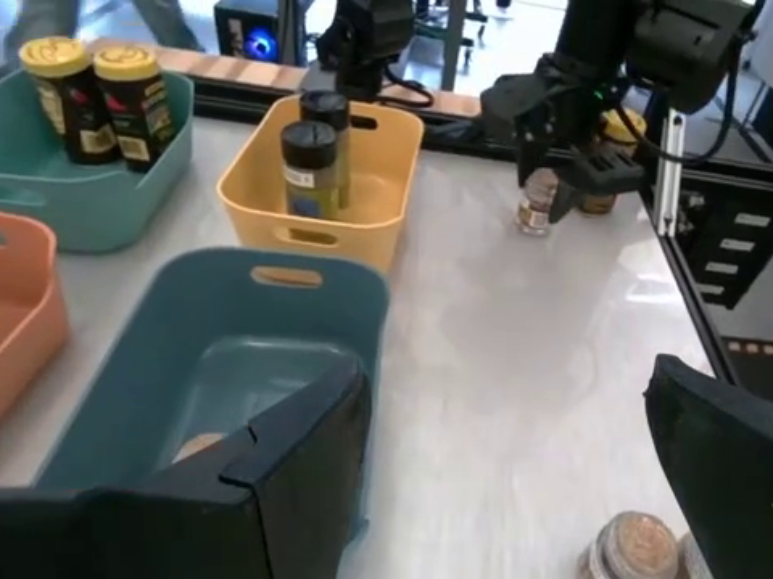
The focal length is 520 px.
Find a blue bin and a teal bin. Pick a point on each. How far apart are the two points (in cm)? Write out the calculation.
Blue bin: at (234, 336), depth ≈ 37.5 cm
Teal bin: at (15, 139), depth ≈ 45.7 cm
Gap across the image ≈ 28.6 cm
Depth gap = 45.7 - 37.5 = 8.2 cm
Straight-line distance = √(gap across the image² + depth gap²) = √(28.6² + 8.2²) = 29.8 cm
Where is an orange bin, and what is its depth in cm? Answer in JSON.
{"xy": [0, 272], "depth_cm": 35.2}
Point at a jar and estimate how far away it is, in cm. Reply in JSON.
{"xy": [55, 57], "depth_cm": 44.1}
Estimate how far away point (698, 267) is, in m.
0.734
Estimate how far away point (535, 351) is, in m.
0.426
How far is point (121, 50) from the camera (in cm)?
45.2
